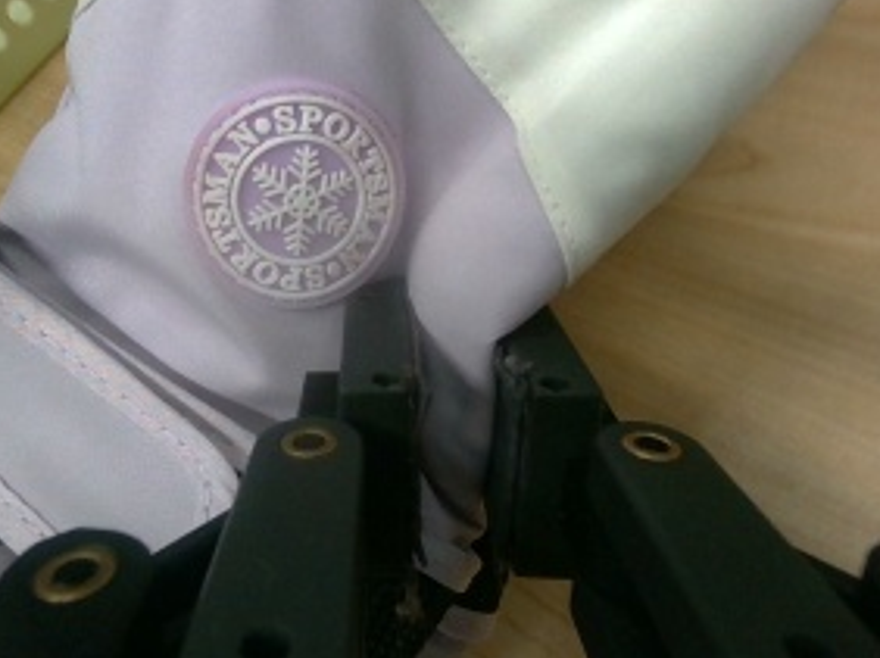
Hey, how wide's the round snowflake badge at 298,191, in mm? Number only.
27
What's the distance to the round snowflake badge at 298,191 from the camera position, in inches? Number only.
3.4
